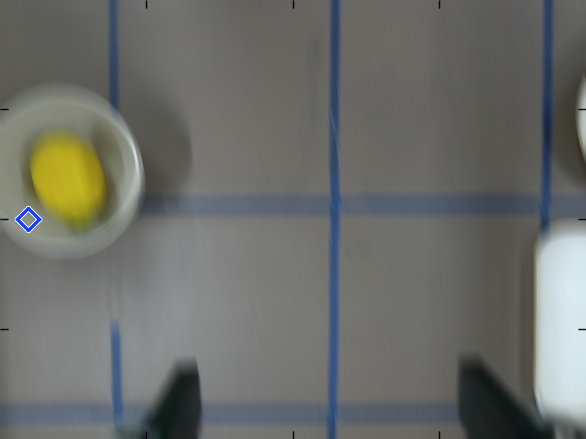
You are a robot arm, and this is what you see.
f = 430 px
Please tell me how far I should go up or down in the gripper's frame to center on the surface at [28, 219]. up: 3.0 centimeters
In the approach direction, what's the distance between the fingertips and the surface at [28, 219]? 27.0 centimeters
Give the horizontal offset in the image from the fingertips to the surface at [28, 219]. left: 28.4 centimeters
